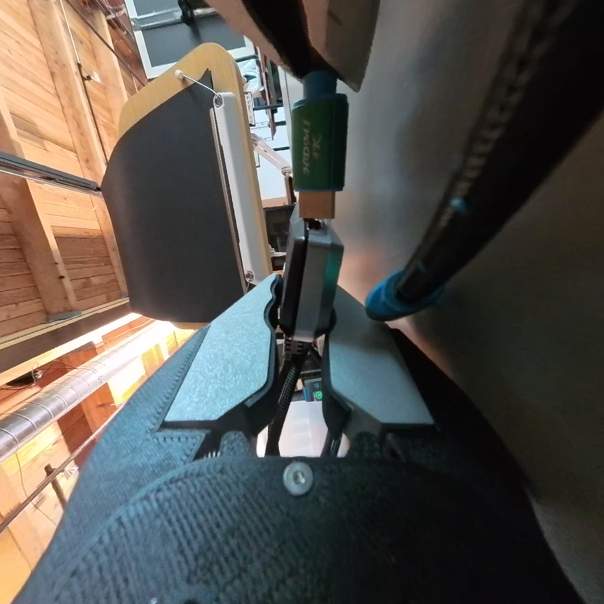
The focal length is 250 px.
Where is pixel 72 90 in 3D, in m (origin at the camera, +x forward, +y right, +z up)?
(3.356, -3.039, 2.806)

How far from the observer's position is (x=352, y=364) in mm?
79

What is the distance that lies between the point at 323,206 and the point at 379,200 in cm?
3.7

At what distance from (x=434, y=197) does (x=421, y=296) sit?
0.104 feet

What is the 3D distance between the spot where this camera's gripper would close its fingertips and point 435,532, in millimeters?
124

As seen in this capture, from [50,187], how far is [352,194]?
435.6cm

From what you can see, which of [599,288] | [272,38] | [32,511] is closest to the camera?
[599,288]

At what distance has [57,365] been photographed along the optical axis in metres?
2.62

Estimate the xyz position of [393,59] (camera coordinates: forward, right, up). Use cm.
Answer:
(8.2, 3.0, 7.9)

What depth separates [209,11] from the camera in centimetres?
65.6

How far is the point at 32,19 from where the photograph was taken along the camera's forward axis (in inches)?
124.24

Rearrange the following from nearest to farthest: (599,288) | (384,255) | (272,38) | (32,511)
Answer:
(599,288) < (272,38) < (384,255) < (32,511)

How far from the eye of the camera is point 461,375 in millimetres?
73

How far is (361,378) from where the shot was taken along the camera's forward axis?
7.5cm

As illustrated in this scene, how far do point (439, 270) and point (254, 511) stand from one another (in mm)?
56

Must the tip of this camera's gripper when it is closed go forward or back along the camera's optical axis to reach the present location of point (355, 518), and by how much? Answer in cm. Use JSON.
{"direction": "back", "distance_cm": 10.7}

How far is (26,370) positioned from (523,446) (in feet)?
7.17

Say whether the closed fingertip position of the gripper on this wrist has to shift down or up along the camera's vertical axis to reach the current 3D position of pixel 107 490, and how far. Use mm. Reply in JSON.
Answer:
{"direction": "down", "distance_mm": 54}

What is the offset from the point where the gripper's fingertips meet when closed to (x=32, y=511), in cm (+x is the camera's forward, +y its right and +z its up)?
(209.2, -238.6, -187.5)

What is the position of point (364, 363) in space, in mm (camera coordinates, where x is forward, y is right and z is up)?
(79, 20, -19)

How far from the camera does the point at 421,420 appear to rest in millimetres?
64

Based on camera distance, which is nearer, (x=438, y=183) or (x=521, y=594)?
(x=521, y=594)

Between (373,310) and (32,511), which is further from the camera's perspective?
(32,511)

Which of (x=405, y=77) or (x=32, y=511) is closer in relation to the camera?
(x=405, y=77)

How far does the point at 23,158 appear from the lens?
245.5 cm

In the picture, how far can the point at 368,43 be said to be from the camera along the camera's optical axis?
71 millimetres
